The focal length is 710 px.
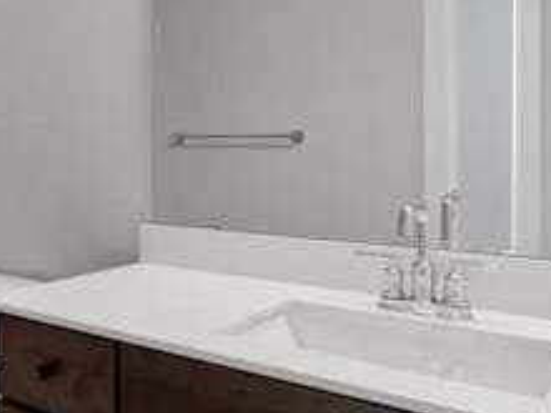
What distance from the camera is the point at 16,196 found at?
2.07 metres

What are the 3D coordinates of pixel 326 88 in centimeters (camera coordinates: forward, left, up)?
(163, -10, 26)

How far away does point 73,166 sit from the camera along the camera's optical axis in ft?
6.40

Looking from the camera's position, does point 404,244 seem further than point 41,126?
No

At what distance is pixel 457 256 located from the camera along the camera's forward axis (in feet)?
4.98

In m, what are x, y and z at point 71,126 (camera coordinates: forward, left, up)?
(1.94, 0.57, 0.23)

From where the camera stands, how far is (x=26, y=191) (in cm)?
204

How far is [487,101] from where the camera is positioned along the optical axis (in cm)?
150

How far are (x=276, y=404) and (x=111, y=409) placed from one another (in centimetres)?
31

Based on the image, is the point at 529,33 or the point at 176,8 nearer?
the point at 529,33

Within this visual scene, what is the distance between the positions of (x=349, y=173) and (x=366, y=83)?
0.63 feet

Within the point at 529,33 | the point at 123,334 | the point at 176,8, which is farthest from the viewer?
the point at 176,8

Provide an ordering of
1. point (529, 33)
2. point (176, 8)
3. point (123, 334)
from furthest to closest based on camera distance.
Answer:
point (176, 8) → point (529, 33) → point (123, 334)

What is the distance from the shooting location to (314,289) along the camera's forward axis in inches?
63.6

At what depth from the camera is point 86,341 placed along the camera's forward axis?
1.23m

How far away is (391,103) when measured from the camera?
62.0 inches

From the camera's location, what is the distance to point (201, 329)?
124 cm

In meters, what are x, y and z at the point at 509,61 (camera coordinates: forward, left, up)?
(1.48, -0.41, 0.27)

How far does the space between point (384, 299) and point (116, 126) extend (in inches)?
32.6

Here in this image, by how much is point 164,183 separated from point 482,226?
721mm

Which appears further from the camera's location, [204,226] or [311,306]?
[204,226]

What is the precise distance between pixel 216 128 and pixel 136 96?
254 millimetres

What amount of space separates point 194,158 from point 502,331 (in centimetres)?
77
